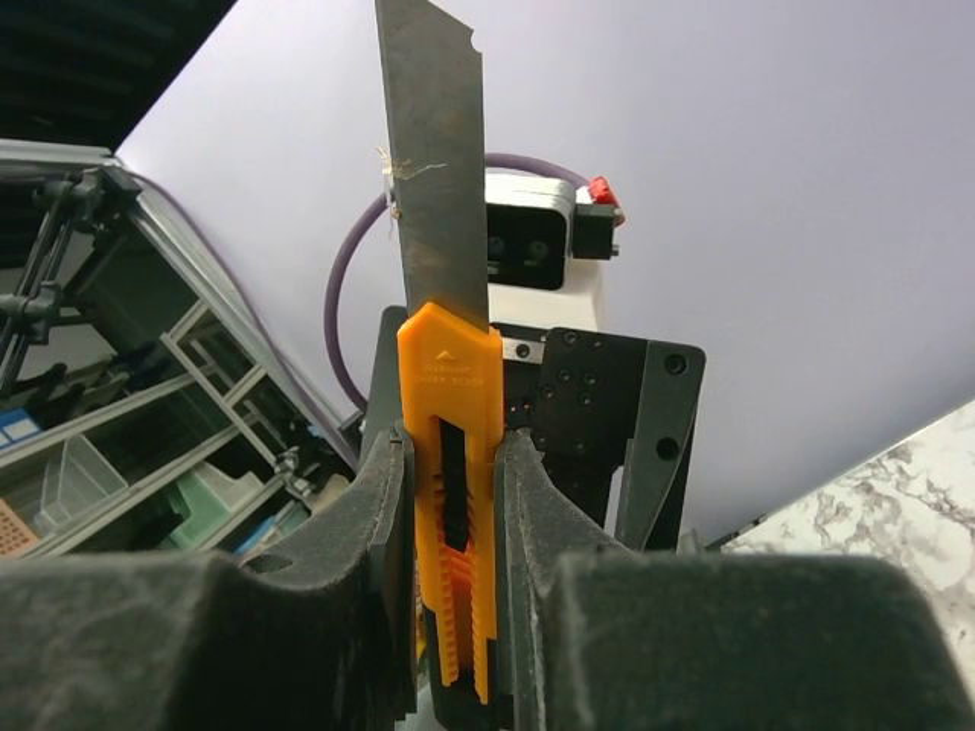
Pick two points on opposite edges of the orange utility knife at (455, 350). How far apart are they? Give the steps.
Real size ≈ 2.1 cm
Opposite edges: (399, 354), (500, 348)
Size in the image = √((500 - 399)² + (354 - 348)²) = 101 px
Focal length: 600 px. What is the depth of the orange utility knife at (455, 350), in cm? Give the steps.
Depth = focal length · real size / size in the image = 600 · 2.1 / 101 = 12.5 cm
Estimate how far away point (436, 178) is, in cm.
11.8
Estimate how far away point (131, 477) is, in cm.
245.3
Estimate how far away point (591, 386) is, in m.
0.234
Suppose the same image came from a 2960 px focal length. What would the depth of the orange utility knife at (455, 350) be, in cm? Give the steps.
Depth = focal length · real size / size in the image = 2960 · 2.1 / 101 = 61.5 cm
